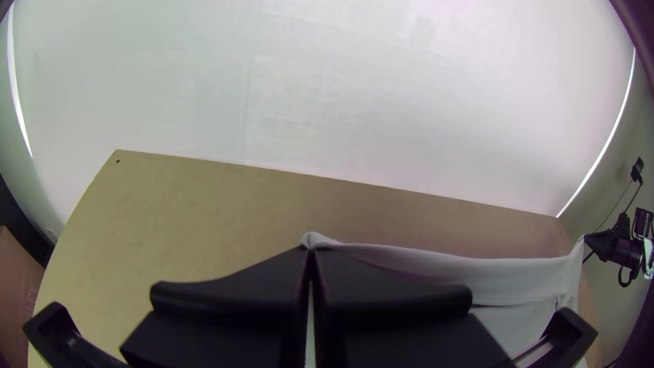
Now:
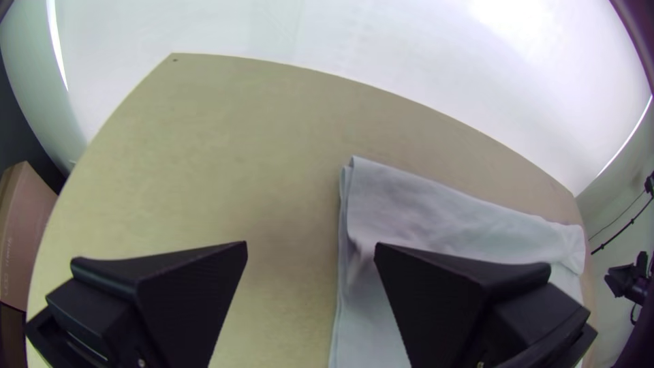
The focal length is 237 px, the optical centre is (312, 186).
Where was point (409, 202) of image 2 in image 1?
hidden
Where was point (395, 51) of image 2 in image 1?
[348, 132]
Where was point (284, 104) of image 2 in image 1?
[222, 226]
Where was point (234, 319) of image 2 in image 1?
out of view
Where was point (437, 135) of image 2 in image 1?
[400, 226]
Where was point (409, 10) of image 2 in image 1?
[360, 81]
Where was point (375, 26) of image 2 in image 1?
[321, 107]
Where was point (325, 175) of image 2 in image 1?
hidden
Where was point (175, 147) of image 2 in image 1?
[120, 285]
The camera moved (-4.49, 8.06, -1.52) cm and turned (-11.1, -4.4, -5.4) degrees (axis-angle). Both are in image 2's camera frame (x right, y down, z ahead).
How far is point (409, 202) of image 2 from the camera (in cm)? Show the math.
Same point in image 1: hidden, so can't triangulate
Estimated depth ≈ 21.7 cm
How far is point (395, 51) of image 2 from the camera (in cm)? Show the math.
Same point in image 1: (348, 132)
Lens distortion: too large to triangulate
Estimated depth ≈ 29.6 cm
